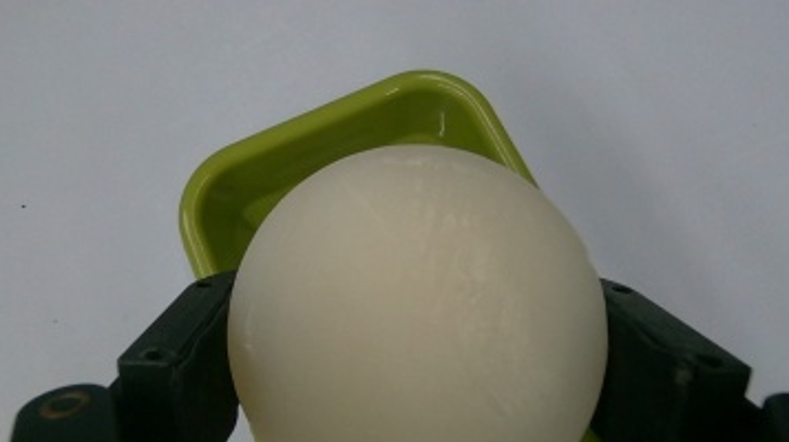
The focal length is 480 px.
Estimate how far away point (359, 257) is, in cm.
7.1
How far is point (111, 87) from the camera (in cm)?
18.7
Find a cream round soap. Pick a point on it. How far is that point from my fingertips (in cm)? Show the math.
Where the fingertips would meet: at (395, 292), depth ≈ 11.2 cm
Cream round soap: at (418, 341), depth ≈ 6.9 cm
Ahead = object depth − fingertip depth = 6.9 − 11.2 = -4.3 cm
Right of the fingertips ≈ 0.0 cm
Down from the fingertips ≈ 0.4 cm
Total distance = √(ahead² + right² + down²) = √((-4.3)² + 0.0² + 0.4²) = 4.3 cm
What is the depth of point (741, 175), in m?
0.16
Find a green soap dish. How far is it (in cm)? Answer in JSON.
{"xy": [421, 107], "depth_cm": 14.1}
